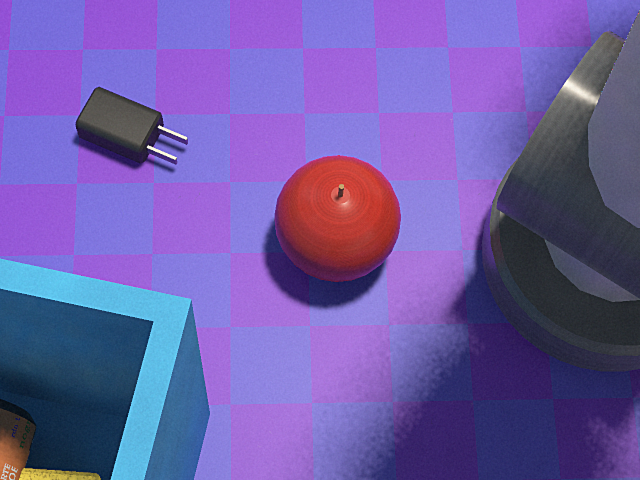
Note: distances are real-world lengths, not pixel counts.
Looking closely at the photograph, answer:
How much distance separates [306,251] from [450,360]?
9.4 centimetres

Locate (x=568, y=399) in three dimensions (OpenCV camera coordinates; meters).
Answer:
(0.124, 0.079, 0.670)

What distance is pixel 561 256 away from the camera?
25.38 inches

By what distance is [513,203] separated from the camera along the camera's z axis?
0.60 m

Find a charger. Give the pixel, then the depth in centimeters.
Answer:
(123,126), 69.7 centimeters

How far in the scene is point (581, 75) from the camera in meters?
0.57

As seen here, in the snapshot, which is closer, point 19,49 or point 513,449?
point 513,449

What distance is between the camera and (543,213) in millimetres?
591

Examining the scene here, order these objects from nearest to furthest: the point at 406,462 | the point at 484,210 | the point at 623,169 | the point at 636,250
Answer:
the point at 623,169, the point at 636,250, the point at 406,462, the point at 484,210

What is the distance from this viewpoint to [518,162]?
581mm

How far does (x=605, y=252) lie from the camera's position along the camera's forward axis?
0.58 m

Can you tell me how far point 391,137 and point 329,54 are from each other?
6.0cm

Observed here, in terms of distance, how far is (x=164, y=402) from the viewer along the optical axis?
19.23 inches

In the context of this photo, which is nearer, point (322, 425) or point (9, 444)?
point (9, 444)

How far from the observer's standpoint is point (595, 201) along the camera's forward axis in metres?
0.57

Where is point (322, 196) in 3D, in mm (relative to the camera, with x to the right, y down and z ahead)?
(1, -21, 644)

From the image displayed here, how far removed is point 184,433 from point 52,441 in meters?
0.11

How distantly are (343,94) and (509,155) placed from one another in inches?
3.74
